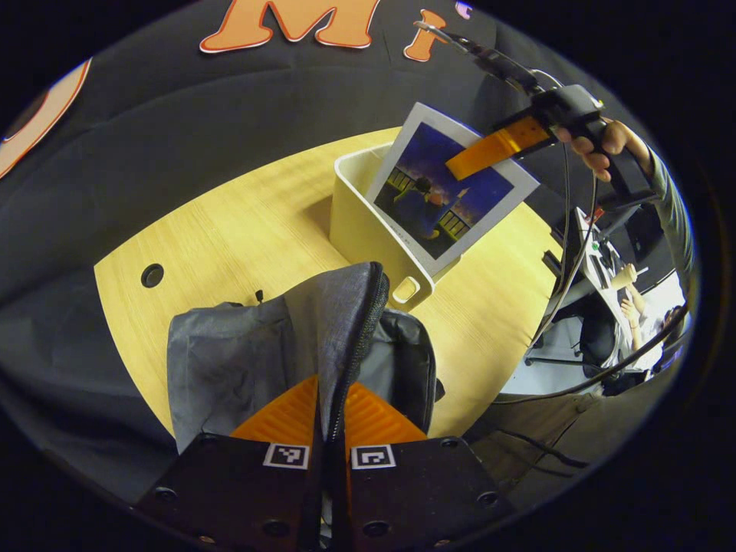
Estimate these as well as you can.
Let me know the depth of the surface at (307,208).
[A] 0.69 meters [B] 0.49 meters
[B] 0.49 meters

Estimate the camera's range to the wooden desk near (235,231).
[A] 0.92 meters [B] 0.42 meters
[B] 0.42 meters

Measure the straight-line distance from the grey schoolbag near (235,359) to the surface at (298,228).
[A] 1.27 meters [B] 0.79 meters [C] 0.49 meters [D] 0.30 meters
[D] 0.30 meters

